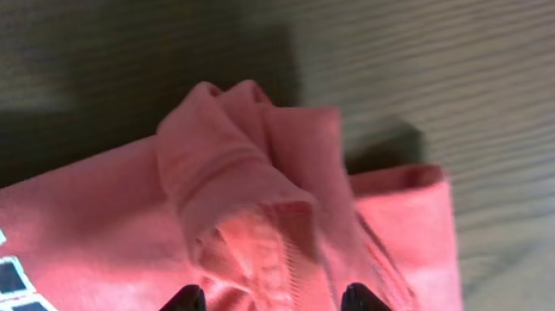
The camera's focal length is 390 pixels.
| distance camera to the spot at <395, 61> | 16 cm |
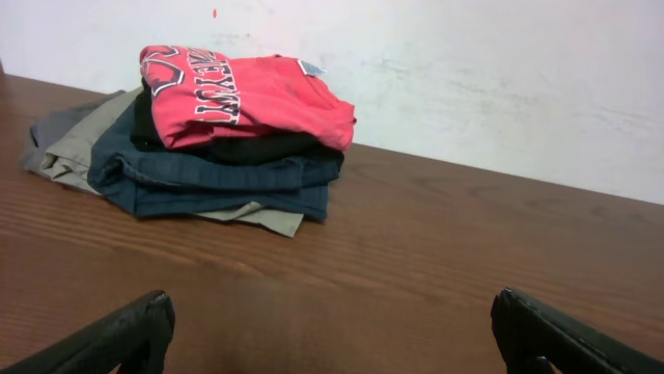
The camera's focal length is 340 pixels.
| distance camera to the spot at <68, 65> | 57 cm |
